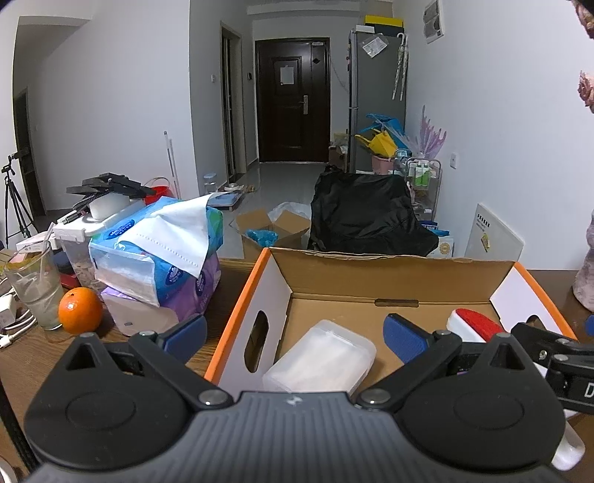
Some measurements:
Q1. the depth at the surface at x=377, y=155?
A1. about 2.32 m

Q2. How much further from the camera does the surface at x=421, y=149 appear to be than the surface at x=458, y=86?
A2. about 0.74 m

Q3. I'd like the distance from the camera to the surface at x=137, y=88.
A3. about 1.98 m

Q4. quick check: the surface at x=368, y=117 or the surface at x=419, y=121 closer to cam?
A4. the surface at x=419, y=121

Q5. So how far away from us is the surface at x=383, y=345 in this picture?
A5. about 0.27 m

